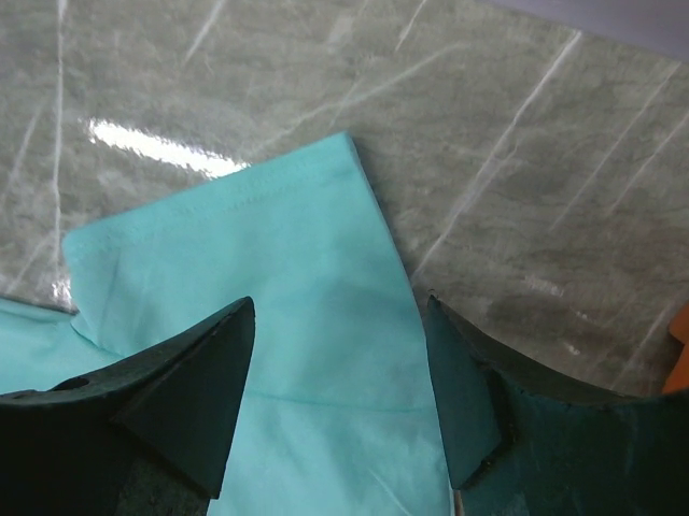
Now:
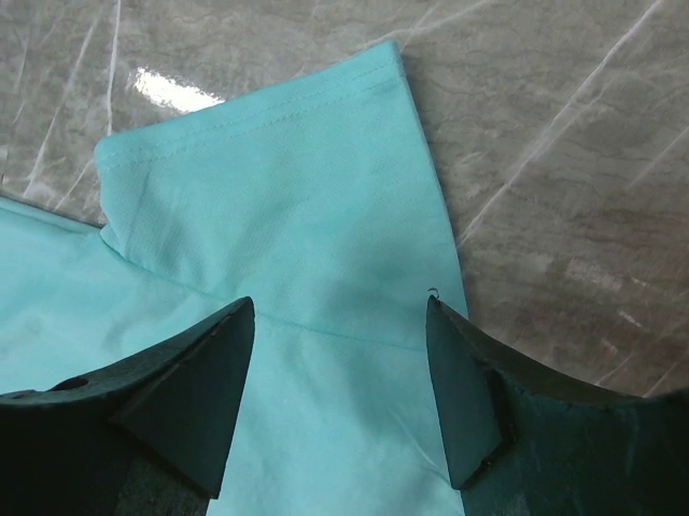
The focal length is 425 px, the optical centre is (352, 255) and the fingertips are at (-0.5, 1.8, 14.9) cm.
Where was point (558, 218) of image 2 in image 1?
[492, 263]
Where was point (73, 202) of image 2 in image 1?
[25, 285]
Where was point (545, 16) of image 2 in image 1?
[458, 85]
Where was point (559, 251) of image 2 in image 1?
[496, 292]
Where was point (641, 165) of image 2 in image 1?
[558, 209]
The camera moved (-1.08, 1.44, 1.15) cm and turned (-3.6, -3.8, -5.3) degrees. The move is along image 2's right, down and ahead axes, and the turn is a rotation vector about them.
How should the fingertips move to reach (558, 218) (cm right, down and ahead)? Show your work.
In image 1: (492, 263)
Lens distortion: small
With the camera's turn undone = (492, 263) rotated by (3.6, 3.8, 5.3) degrees = (524, 251)
Parallax in x = 524 - 558 = -34 px
Pixels from centre = 524 - 352 = 172 px
Depth = (focal length * move right - pixels from centre * move ahead) / parallax = (425 * (-1.08) - 172 * 1.15) / (-34) = (-459 - 197.8) / (-34) = -656.8 / (-34) = 19.3 cm
Right of the camera = (x - centre x) * depth / focal length = (558 - 352) * 19.3 / 425 = 9.4 cm
Down from the camera = (y - centre y) * depth / focal length = (218 - 255) * 19.3 / 425 = -1.7 cm
From the fingertips = (right, down, depth) - fingertips = (9.4, -1.7, 19.3) - (-0.5, 1.8, 14.9) = (9.9, -3.5, 4.4) cm
Between the fingers? no
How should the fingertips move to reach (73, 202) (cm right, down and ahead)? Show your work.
In image 1: (25, 285)
Lens distortion: small
With the camera's turn undone = (25, 285) rotated by (3.6, 3.8, 5.3) degrees = (68, 230)
Parallax in y = 230 - 202 = 28 px
Pixels from centre = 230 - 255 = -25 px
Depth = (focal length * move down - pixels from centre * move ahead) / parallax = (425 * 1.44 - (-25) * 1.15) / 28 = (612 - (-28.75)) / 28 = 640.75 / 28 = 22.9 cm
Right of the camera ~ -15.2 cm
Down from the camera ~ -2.9 cm
From the fingertips = (right, down, depth) - fingertips = (-15.2, -2.9, 22.9) - (-0.5, 1.8, 14.9) = (-14.7, -4.7, 8.0) cm
Between the fingers? no
